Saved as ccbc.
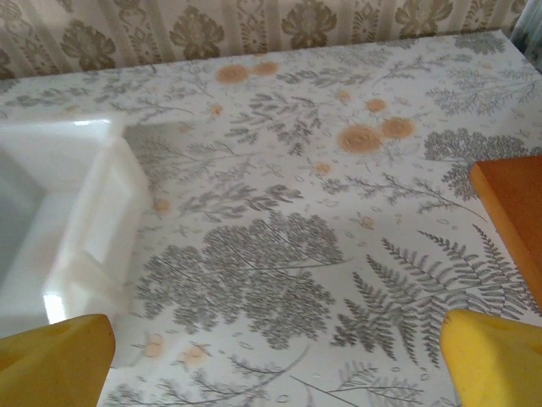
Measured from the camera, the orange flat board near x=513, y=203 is 246 mm away.
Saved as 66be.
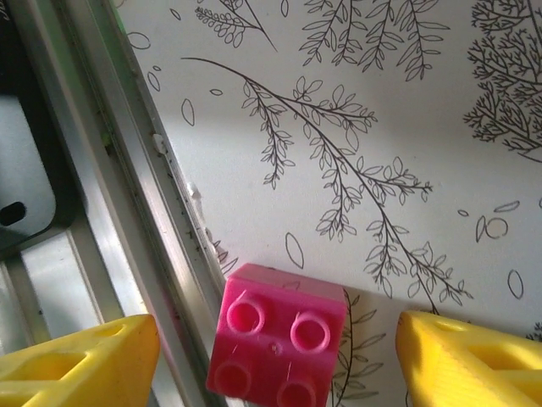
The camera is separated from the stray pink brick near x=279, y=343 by 82 mm.
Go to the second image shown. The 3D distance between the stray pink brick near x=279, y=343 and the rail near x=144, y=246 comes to 58 mm.
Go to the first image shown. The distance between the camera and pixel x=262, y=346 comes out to 217 mm.
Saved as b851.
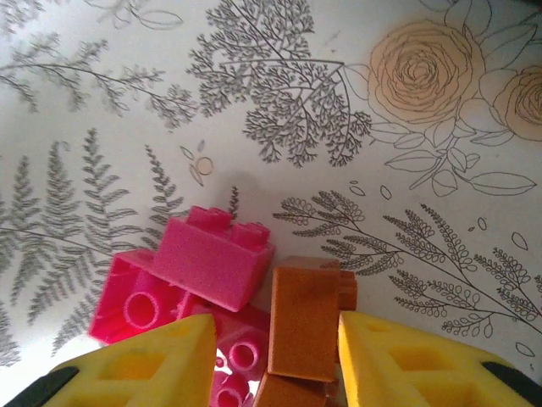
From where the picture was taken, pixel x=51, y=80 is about 152 mm away.
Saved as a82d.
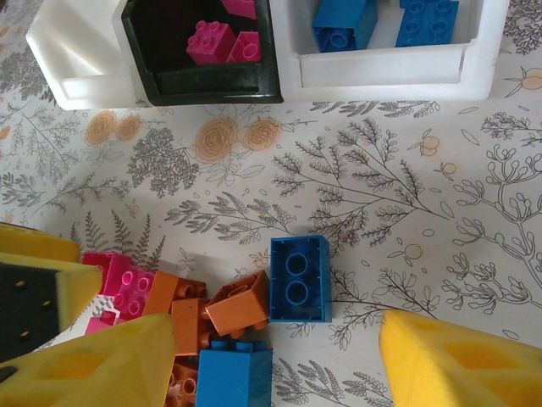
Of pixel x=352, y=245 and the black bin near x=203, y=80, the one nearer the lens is pixel x=352, y=245.
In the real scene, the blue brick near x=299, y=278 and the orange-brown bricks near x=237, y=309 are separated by 39 mm, point to point.
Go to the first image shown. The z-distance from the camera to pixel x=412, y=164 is 298 mm.
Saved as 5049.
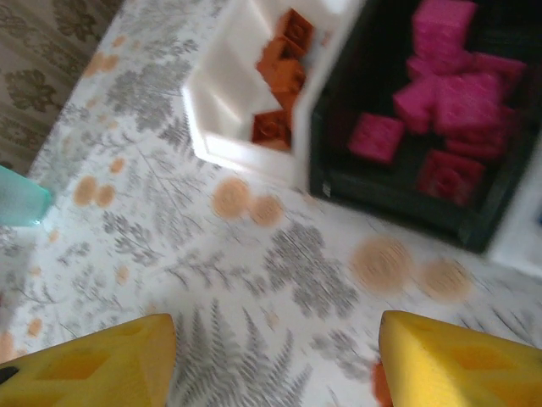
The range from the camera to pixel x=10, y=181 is 384 mm.
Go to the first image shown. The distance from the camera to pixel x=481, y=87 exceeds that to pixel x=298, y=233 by 89 mm.
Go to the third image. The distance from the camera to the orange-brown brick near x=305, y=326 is 94 mm.
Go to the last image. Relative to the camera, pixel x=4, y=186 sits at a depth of 377 mm.
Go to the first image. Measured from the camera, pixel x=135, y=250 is 267 mm away.
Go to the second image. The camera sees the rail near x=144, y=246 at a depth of 112 mm.
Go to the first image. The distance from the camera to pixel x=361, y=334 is 216 mm.
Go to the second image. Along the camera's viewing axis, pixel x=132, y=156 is 113 mm out.
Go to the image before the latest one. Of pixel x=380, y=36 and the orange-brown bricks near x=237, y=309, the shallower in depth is the orange-brown bricks near x=237, y=309.
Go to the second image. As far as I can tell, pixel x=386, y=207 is 97 mm from the camera.
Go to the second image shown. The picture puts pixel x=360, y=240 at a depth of 98 mm.
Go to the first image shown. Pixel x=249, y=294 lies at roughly 238 mm from the camera.
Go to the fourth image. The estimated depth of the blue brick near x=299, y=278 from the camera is 190 mm.
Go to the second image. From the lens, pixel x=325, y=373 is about 80 mm away.
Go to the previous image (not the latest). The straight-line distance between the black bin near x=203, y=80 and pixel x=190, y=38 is 69 mm.
